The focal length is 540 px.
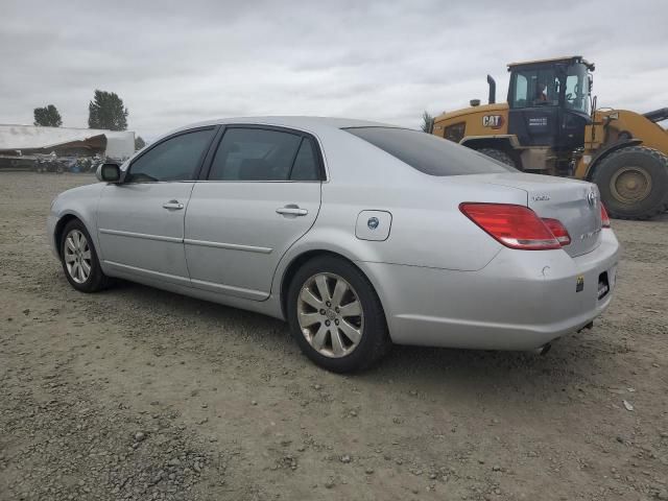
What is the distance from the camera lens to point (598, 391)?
293cm

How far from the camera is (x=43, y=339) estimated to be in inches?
140

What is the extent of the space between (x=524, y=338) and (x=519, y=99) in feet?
30.9

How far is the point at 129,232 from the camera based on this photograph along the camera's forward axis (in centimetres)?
414

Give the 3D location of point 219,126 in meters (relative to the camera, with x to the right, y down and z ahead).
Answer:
(-0.81, -0.88, 3.84)

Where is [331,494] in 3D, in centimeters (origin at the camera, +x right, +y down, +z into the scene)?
(-1, 93, 206)

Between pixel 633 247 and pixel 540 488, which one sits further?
pixel 633 247

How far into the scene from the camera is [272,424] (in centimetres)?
256

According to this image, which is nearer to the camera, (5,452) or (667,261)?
(5,452)

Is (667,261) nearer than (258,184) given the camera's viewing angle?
No

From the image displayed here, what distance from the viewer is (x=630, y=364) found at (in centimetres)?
329

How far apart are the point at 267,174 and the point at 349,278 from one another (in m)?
0.97

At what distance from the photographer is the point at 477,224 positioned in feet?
8.33

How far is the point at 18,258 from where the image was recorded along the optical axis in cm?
623

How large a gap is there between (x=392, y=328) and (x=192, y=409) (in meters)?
1.09

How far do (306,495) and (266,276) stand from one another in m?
1.49

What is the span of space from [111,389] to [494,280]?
2049 mm

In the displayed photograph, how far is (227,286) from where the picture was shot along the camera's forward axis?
355 cm

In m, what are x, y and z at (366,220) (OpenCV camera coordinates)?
(0.17, -0.16, 2.84)

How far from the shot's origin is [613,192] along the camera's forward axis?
10016mm

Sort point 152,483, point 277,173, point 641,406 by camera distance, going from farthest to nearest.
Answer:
point 277,173
point 641,406
point 152,483

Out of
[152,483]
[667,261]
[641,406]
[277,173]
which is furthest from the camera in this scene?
[667,261]

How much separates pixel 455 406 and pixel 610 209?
8874 millimetres
